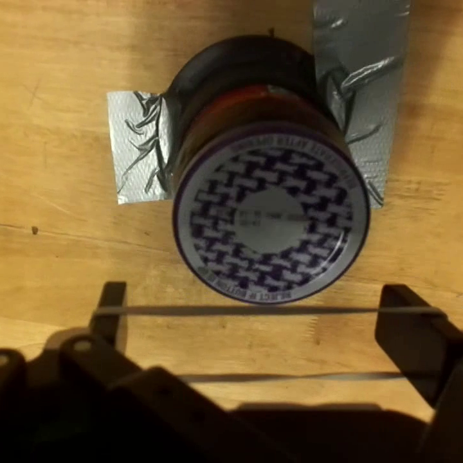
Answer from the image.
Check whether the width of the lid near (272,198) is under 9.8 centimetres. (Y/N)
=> Y
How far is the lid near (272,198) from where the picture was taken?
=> Along the camera's viewing axis, the lid near (272,198) is 15 centimetres out.
